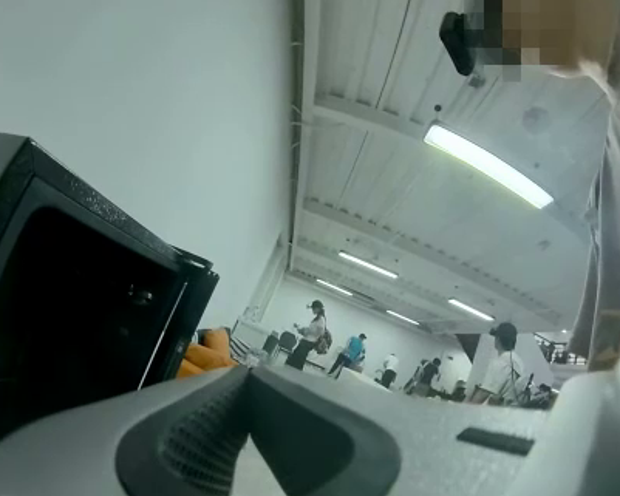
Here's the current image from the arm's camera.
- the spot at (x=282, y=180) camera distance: 2.5 m
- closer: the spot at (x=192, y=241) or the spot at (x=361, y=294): the spot at (x=192, y=241)
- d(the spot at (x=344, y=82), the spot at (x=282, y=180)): 1.1 m
